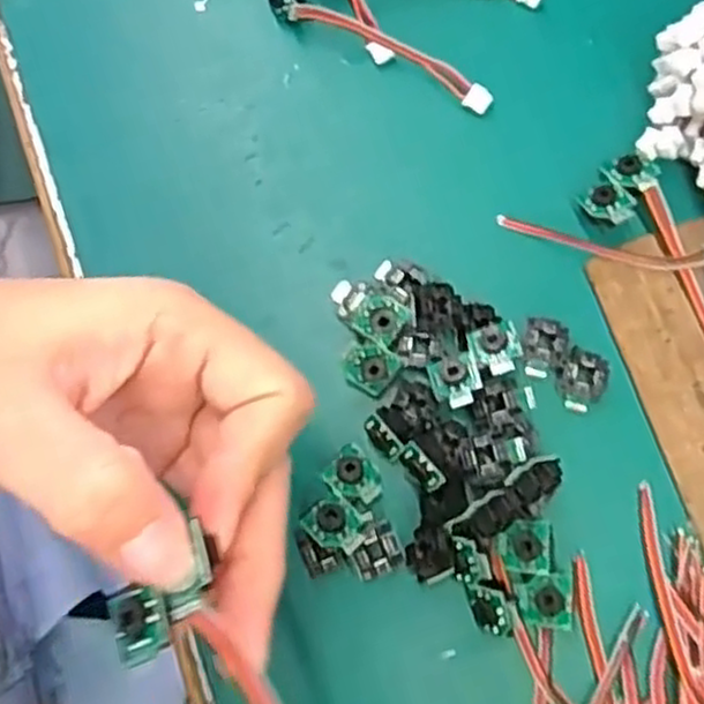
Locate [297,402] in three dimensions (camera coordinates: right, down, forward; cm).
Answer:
(-1.2, 1.1, 19.6)

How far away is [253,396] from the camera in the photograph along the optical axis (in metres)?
0.193

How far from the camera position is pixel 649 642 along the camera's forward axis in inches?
10.13

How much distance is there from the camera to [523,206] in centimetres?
27.9

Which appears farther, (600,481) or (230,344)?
(600,481)

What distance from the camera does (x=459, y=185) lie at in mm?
282

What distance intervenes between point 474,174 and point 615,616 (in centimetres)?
14.6

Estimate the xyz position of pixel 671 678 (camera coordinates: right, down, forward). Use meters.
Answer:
(0.093, 0.093, 0.254)

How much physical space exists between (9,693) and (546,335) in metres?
0.225

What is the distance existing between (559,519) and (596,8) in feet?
0.584

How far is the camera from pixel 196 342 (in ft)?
0.638

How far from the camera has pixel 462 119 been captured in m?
0.284

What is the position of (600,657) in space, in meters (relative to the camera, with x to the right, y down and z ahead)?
(0.073, 0.088, 0.256)

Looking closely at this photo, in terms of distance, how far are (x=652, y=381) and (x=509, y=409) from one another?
5.1 centimetres

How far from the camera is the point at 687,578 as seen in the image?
0.842 feet

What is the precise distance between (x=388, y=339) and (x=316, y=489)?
0.165ft

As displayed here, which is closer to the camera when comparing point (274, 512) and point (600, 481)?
point (274, 512)

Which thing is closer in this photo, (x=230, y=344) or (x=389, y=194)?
(x=230, y=344)

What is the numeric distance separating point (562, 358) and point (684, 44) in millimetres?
104

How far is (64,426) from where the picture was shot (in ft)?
0.565

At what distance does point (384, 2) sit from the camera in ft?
0.979
